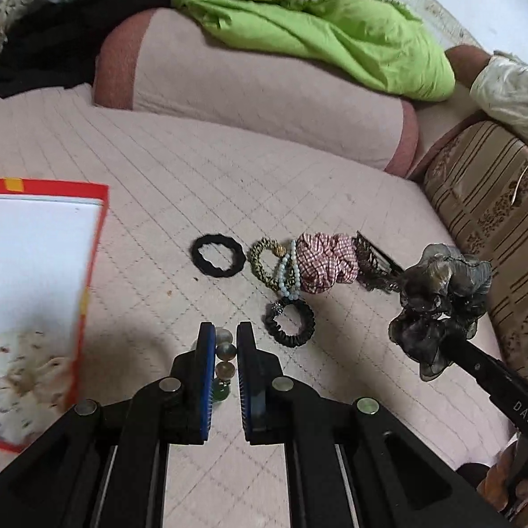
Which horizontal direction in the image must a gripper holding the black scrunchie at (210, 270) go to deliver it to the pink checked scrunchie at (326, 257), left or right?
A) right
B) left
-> A) right
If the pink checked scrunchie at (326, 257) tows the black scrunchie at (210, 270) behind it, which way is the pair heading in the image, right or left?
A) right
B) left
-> A) right
